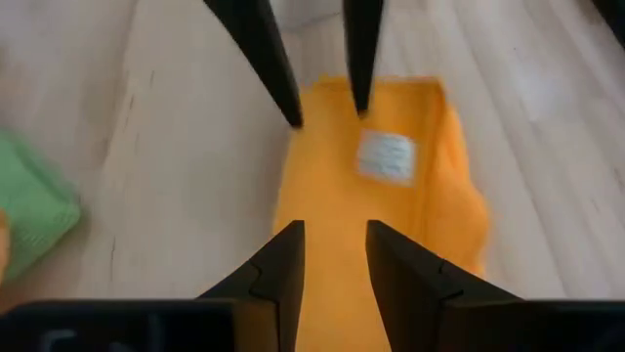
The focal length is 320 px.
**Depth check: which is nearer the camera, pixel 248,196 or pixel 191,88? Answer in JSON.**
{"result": "pixel 248,196"}

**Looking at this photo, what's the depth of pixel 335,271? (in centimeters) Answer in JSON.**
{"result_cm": 15.6}

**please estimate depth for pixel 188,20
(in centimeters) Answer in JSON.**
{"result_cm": 23.7}

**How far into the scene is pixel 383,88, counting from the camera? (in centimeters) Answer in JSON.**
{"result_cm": 17.7}

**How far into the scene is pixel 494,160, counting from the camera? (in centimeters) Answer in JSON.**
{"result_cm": 20.3}

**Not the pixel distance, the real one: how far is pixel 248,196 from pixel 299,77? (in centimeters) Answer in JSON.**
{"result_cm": 9.2}

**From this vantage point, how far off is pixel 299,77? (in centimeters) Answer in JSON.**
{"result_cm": 22.0}

